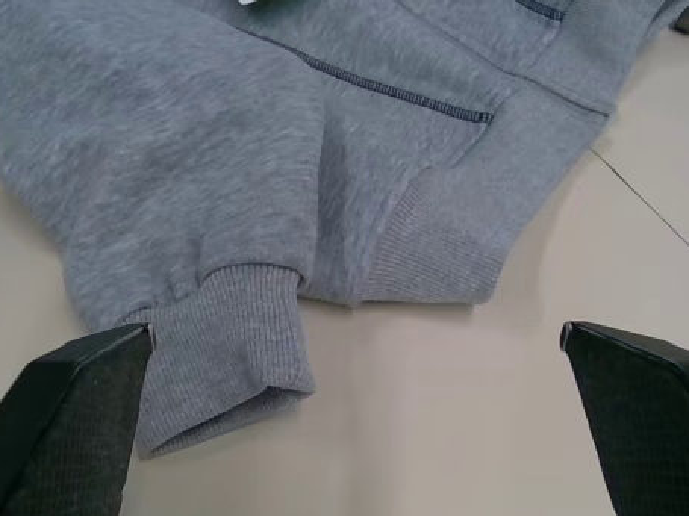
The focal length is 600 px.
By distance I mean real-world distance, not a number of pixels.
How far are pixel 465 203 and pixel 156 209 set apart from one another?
4.14 inches

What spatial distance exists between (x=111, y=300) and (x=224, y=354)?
0.04 meters

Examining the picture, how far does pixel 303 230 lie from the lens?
18.2 centimetres

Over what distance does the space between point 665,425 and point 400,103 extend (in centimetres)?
19.9

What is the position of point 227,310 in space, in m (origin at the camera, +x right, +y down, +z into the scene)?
(-0.034, 0.016, 0.174)

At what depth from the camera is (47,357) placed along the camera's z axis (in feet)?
0.25

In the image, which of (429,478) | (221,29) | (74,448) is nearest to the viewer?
(74,448)

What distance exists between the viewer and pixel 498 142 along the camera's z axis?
24.9 centimetres

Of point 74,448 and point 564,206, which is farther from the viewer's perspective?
point 564,206

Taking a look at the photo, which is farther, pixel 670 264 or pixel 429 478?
pixel 670 264

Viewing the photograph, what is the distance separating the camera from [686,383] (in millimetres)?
73

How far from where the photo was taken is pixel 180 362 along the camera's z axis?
0.563ft

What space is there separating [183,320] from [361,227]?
64mm

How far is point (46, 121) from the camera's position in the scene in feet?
0.70

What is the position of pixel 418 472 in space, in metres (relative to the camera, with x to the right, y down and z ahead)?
(0.022, 0.064, 0.177)

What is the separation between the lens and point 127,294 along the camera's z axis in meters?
0.18

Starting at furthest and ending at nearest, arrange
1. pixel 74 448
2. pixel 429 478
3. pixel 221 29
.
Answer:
pixel 221 29 > pixel 429 478 > pixel 74 448

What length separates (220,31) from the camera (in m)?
0.24

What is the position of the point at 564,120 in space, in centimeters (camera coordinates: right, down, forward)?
(9.6, -6.0, 27.0)

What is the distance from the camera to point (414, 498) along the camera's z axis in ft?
0.57

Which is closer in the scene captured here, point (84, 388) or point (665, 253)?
point (84, 388)

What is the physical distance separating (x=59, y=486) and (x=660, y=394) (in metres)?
0.07

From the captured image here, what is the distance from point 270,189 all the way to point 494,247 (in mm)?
77
